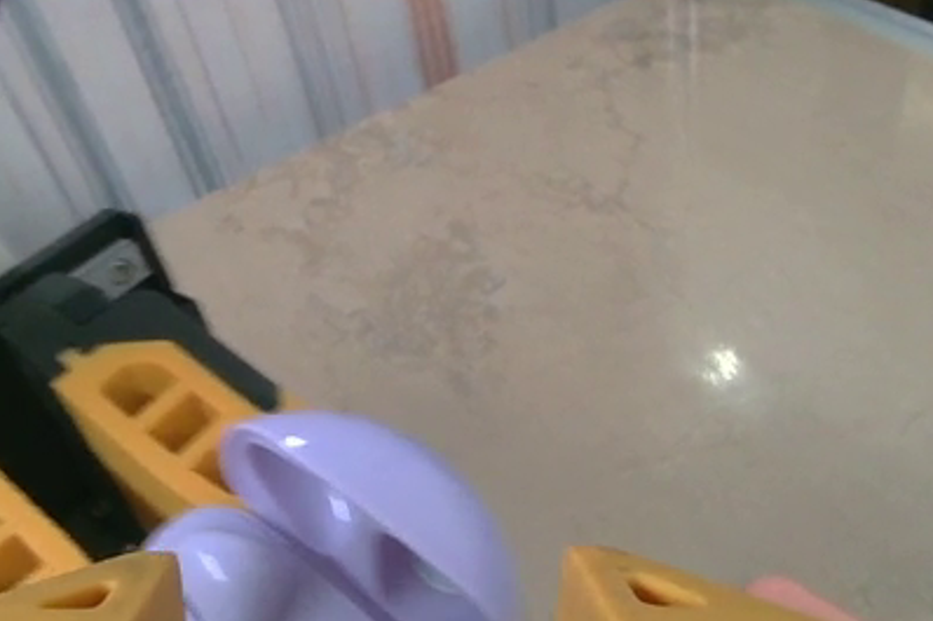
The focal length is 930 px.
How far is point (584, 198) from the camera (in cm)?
59.7
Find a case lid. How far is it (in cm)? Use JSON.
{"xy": [348, 486], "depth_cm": 11.6}
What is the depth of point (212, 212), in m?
0.682
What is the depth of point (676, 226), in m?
0.560
